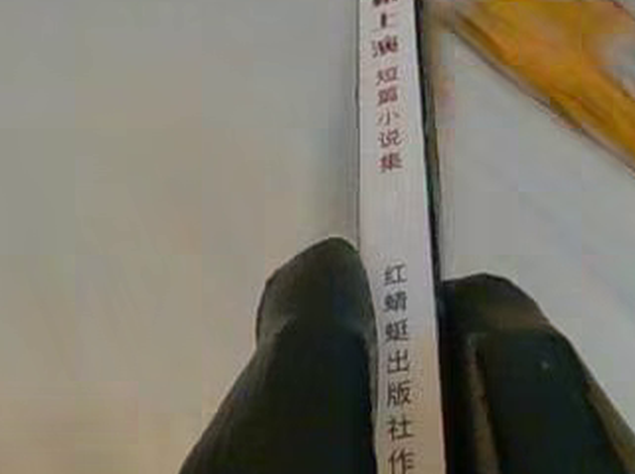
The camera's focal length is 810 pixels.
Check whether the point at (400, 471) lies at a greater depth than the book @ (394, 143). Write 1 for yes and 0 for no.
0
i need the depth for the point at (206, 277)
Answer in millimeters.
412
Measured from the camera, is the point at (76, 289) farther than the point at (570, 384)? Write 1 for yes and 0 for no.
1
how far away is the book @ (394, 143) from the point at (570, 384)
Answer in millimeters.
43
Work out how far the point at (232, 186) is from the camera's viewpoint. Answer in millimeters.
484
